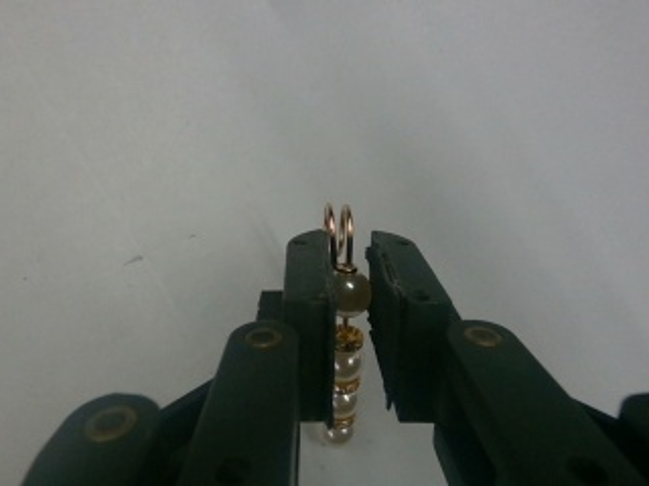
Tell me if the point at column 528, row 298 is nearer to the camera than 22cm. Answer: yes
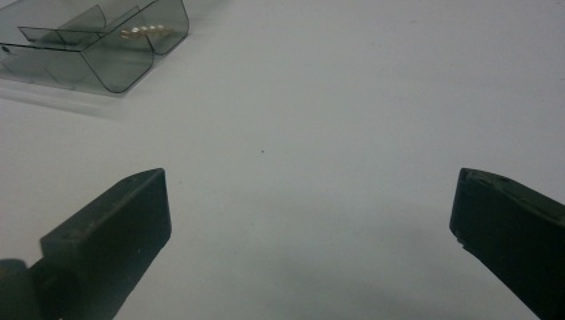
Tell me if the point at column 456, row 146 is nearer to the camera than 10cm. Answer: no
